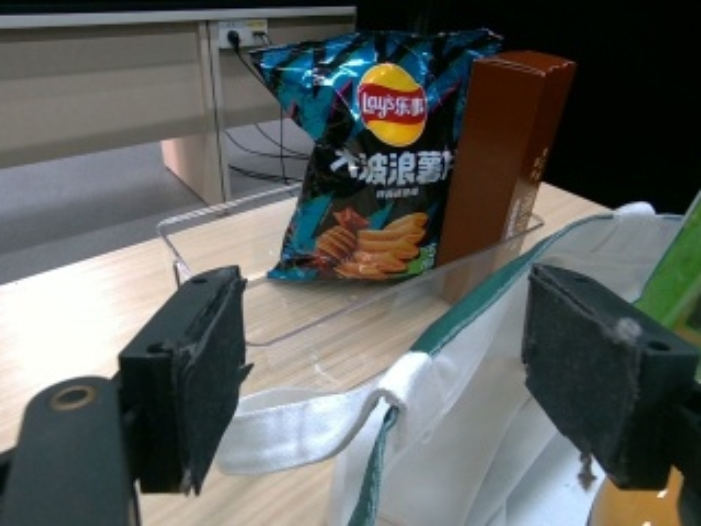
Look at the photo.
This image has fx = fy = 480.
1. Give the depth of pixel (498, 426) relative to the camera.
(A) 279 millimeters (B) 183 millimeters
A
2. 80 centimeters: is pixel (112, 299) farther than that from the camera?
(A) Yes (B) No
B
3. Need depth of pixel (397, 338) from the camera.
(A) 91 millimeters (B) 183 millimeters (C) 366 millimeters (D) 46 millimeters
C
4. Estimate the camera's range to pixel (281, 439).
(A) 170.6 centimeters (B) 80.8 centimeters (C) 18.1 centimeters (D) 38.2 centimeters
C
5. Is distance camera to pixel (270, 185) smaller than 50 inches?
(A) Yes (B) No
B
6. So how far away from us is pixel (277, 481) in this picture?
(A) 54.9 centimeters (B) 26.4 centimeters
B
